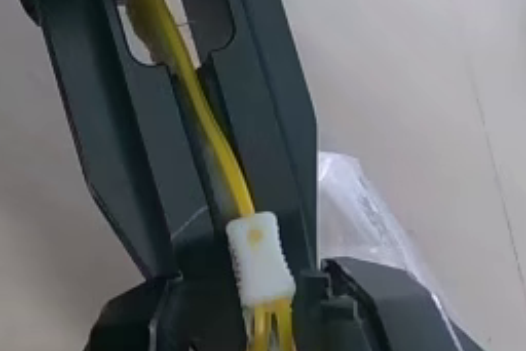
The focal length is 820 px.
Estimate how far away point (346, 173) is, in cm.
22.4
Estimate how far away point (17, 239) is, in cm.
15.4
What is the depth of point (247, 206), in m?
0.105
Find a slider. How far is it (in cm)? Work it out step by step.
Pixel: (255, 255)
Edge pixels: (247, 218), (271, 305)
Apparent size = √((271 - 247)² + (305 - 218)²) = 90 px
Real size ≈ 1.1 cm
Depth = focal length · real size / apparent size = 820 · 1.1 / 90 = 10.0 cm
